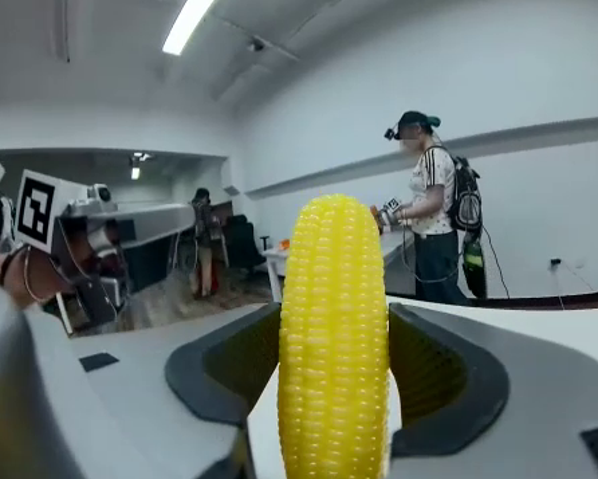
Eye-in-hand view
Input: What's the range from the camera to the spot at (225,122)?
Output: Somewhere near 303 centimeters.
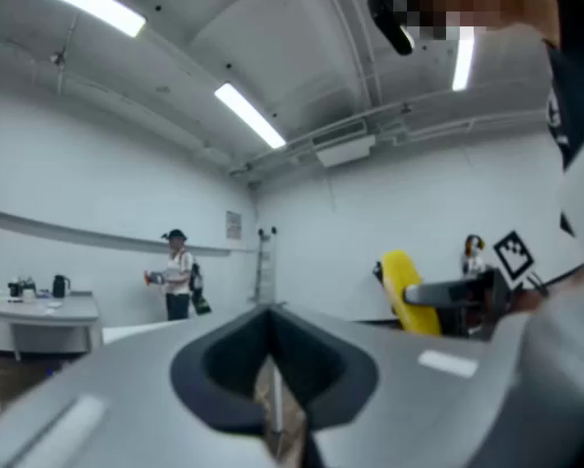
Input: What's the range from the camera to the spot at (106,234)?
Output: Somewhere near 133 centimeters.
